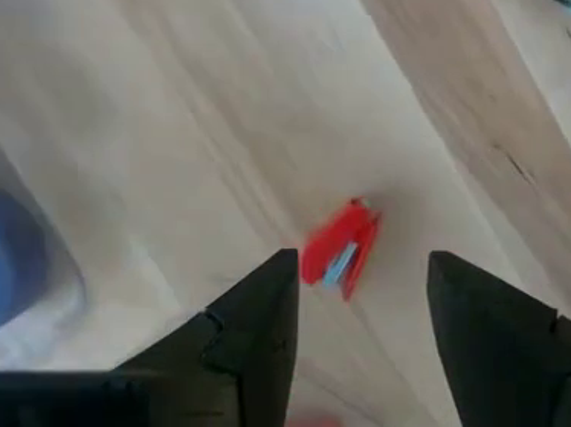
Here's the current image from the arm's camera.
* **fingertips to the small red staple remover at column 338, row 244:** 8.7 centimeters
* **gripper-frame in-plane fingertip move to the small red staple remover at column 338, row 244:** left: 0.6 centimeters; down: 2.9 centimeters
